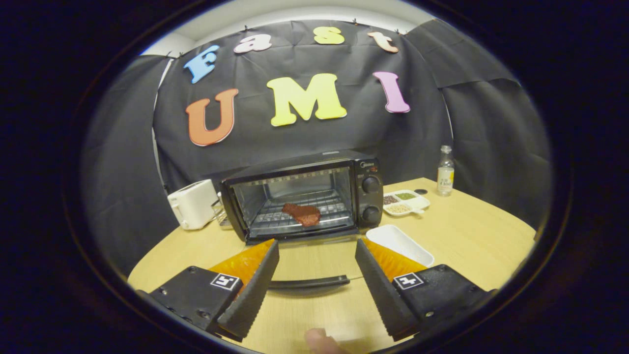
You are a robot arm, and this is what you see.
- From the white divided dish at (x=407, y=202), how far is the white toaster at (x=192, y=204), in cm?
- 71.0 centimeters
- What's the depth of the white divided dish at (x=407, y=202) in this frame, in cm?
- 41.8 centimeters
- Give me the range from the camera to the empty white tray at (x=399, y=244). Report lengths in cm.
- 26.3 centimeters
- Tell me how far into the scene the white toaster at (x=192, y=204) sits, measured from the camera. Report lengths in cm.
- 41.8 centimeters
